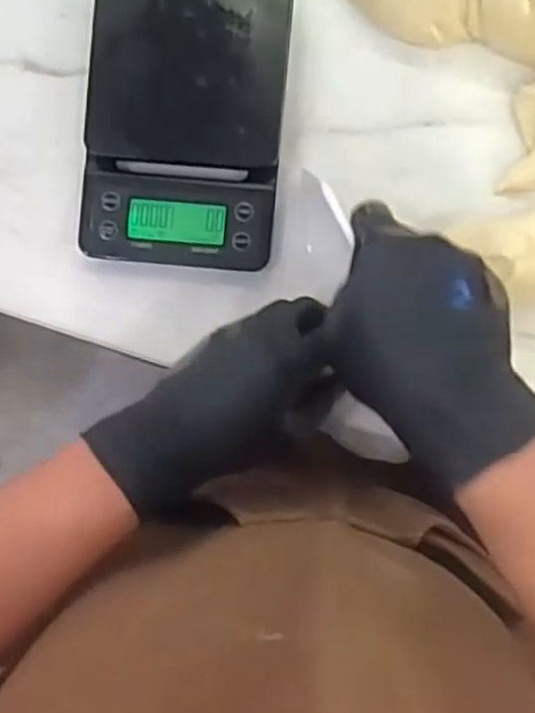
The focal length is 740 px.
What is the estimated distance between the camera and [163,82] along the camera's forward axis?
479mm

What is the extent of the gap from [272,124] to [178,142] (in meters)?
0.062

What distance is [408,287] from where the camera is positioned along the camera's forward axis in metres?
0.361

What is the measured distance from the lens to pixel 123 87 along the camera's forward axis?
0.480 metres

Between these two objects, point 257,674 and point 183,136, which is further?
point 183,136

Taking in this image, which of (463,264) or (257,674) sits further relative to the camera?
(463,264)

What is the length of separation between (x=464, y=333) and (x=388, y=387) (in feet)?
0.154

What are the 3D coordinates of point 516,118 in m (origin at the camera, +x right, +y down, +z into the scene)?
(0.168, -0.160, 0.499)

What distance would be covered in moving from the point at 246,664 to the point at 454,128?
0.383 m

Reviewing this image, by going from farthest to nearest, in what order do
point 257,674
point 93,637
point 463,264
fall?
1. point 463,264
2. point 93,637
3. point 257,674

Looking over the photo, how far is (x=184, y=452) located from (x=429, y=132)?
0.279 meters

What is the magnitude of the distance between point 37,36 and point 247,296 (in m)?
0.229

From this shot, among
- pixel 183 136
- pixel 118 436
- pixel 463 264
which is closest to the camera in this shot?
pixel 463 264

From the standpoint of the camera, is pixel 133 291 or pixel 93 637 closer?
pixel 93 637

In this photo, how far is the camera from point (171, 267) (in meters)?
0.502

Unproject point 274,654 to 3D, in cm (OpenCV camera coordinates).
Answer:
(0.3, 11.1, 27.5)

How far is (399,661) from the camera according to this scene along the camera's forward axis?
27.6 centimetres

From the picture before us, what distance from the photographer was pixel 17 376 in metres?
1.541

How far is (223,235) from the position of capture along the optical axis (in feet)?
1.622

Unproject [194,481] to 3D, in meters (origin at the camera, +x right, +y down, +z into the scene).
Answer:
(-0.041, 0.071, 0.417)

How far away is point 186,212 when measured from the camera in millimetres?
497

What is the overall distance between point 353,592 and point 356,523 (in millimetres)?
104

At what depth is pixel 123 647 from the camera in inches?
11.72
